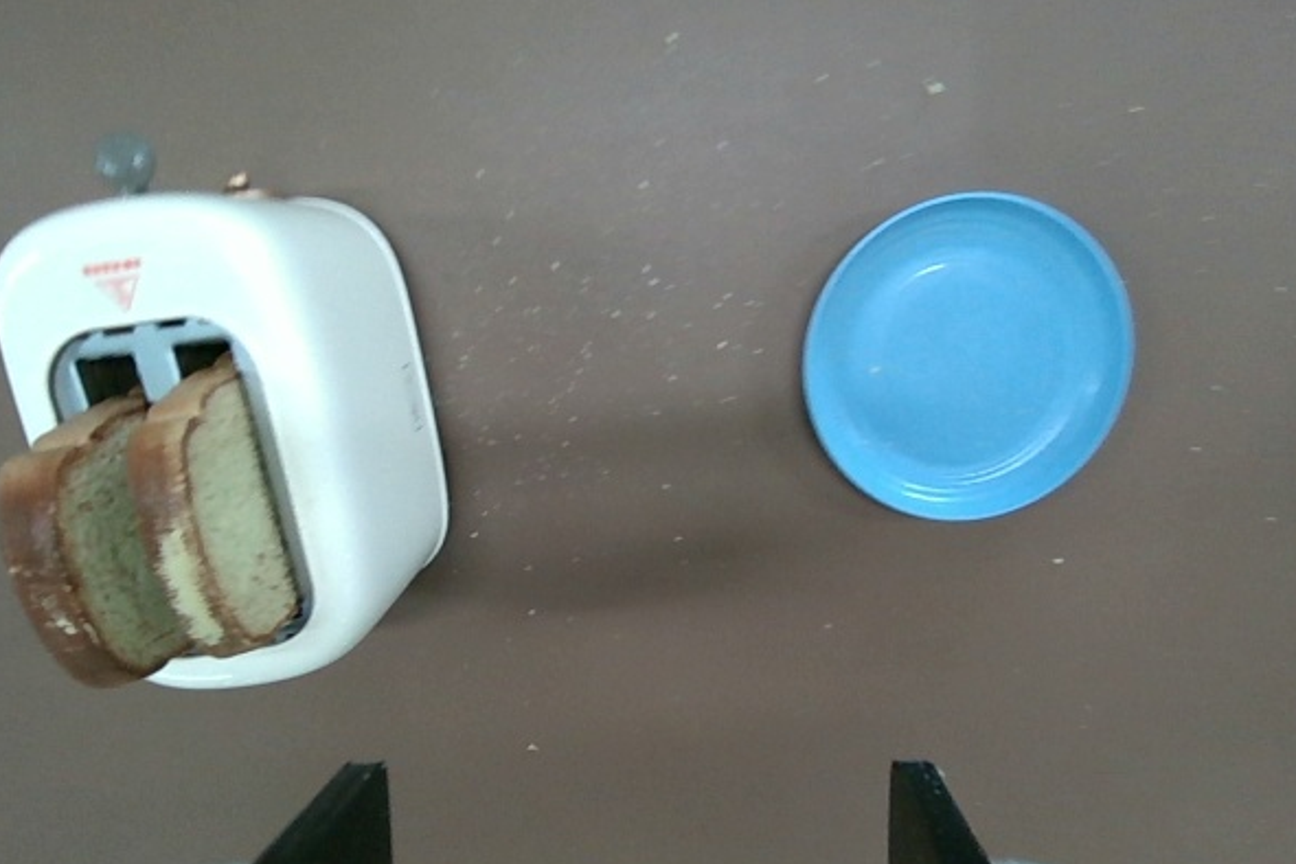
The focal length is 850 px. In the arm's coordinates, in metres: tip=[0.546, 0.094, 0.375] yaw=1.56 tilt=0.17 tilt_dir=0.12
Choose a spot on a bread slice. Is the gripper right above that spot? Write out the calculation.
Bread slice: pixel (97, 604)
Where the gripper would land: (664, 402)
Error right in the picture ≈ -0.213 m
Error up in the picture ≈ -0.027 m
Picture right, in the arm's axes = (cos(yaw), sin(yaw)) = (cos(1.56), sin(1.56)) = (0.011, 1.000)
Picture up, in the arm's axes = (-sin(yaw), cos(yaw)) = (-1.000, 0.011)
Move = error right × picture right + error up × picture up = -0.213 × (0.011, 1.000) + (-0.027) × (-1.000, 0.011) = (0.025, -0.213) m
Goal = tip + move = (0.546, 0.094) + (0.025, -0.213) = (0.571, -0.119) m
Distance to move = √(0.025² + (-0.213)²) = 0.214 m
Lined up (within 0.02 m)? 0.214 ≥ 0.02, so no
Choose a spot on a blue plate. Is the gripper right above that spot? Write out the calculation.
Blue plate: pixel (968, 338)
Where the gripper would land: (664, 402)
Error right in the picture ≈ 0.188 m
Error up in the picture ≈ 0.036 m
Picture right, in the arm's axes = (cos(yaw), sin(yaw)) = (cos(1.56), sin(1.56)) = (0.011, 1.000)
Picture up, in the arm's axes = (-sin(yaw), cos(yaw)) = (-1.000, 0.011)
Move = error right × picture right + error up × picture up = 0.188 × (0.011, 1.000) + 0.036 × (-1.000, 0.011) = (-0.034, 0.188) m
Goal = tip + move = (0.546, 0.094) + (-0.034, 0.188) = (0.512, 0.282) m
Distance to move = √((-0.034)² + 0.188²) = 0.191 m
Lined up (within 0.02 m)? 0.191 ≥ 0.02, so no
